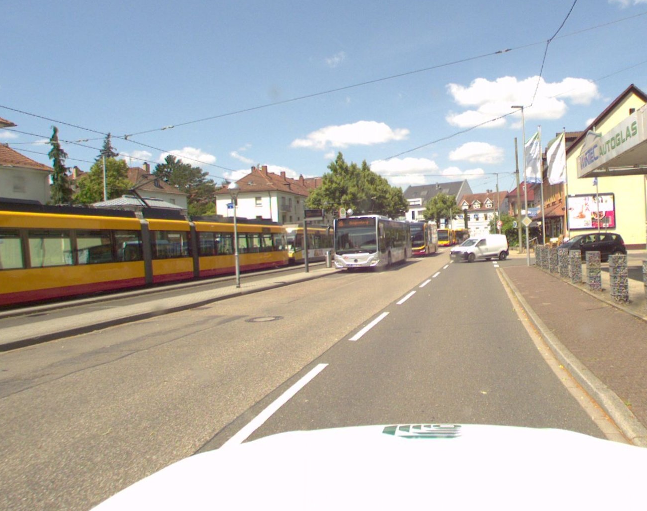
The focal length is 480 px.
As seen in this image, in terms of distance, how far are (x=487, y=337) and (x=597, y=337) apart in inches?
66.5

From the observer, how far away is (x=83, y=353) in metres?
8.07

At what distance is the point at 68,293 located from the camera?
1826 centimetres

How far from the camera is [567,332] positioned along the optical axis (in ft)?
22.4

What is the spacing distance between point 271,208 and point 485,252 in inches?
1983

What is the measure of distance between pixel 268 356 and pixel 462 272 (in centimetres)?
1687

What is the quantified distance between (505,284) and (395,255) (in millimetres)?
13637

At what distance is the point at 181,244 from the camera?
2454 centimetres

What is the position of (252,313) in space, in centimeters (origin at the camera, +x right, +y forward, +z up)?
(-146, 1140, -128)

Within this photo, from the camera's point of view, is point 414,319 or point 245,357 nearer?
point 245,357

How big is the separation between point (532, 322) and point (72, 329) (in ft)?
28.3

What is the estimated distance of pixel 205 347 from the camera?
310 inches

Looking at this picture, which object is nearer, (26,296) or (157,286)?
(26,296)

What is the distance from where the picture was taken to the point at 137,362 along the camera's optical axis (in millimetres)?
7135

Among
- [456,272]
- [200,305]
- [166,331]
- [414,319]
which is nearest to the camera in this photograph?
[414,319]

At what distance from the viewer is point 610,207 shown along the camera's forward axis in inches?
1367

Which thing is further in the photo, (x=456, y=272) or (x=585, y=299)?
(x=456, y=272)

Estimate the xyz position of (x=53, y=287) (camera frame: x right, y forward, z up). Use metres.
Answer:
(-8.44, 17.73, -1.00)

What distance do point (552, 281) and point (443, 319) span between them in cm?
766

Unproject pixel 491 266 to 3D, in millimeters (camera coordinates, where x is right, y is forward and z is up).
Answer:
(9636, 26191, -636)

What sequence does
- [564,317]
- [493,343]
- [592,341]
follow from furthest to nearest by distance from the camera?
[564,317]
[493,343]
[592,341]

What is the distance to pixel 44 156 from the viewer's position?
5391 cm

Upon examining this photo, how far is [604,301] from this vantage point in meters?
9.34
